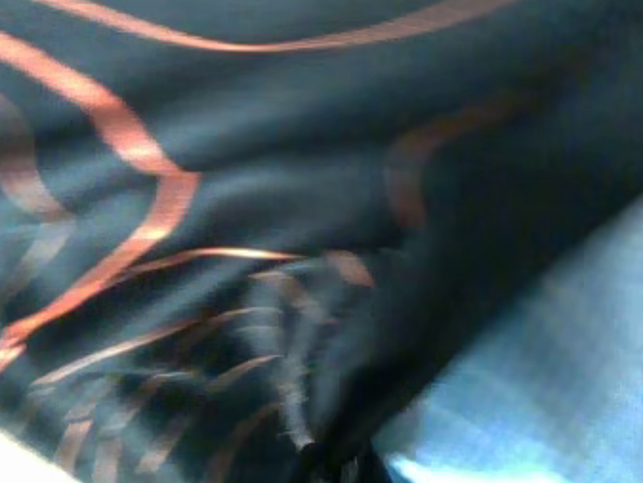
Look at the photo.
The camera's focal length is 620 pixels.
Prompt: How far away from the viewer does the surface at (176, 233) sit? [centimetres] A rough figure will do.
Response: 13 centimetres

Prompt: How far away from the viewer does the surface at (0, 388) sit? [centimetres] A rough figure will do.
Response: 15 centimetres

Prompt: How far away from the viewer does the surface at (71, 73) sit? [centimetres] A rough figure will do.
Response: 13 centimetres

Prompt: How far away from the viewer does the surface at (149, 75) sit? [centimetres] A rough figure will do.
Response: 12 centimetres

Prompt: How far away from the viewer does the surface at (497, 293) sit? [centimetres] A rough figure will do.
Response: 12 centimetres

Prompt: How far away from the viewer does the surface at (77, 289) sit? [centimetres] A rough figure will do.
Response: 14 centimetres

